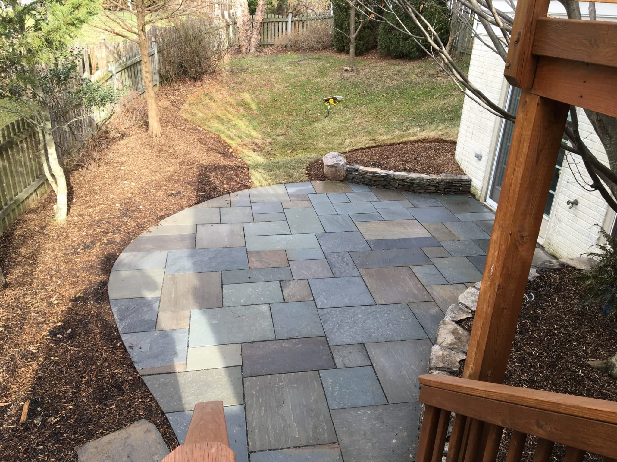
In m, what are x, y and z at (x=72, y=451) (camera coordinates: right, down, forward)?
(-1.45, 1.35, 2.96)

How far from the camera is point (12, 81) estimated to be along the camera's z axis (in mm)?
5105

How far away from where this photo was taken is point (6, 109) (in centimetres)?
511

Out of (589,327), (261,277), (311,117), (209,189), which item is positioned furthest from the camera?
(311,117)

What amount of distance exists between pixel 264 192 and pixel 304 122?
15.2 feet

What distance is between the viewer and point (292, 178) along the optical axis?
26.7ft

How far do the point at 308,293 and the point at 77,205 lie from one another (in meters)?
3.43

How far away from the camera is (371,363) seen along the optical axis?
3.86 m

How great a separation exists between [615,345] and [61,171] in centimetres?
581

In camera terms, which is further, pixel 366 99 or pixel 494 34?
pixel 366 99

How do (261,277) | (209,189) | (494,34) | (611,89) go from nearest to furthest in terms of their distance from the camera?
(611,89)
(494,34)
(261,277)
(209,189)

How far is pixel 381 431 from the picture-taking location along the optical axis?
322cm

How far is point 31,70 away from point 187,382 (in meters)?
3.68

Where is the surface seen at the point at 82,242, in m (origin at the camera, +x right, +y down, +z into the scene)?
(-2.55, 0.13, 5.48)

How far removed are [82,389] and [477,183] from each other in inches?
242

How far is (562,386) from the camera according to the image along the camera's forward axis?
10.3 ft

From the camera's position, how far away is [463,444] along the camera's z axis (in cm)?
216

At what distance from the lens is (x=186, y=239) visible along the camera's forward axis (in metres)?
5.91

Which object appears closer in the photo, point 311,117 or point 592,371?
point 592,371

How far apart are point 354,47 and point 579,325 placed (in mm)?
12899

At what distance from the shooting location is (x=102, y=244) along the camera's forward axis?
5547 mm

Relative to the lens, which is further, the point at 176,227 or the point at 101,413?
the point at 176,227

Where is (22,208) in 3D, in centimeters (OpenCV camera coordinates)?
(-347, -27, 586)
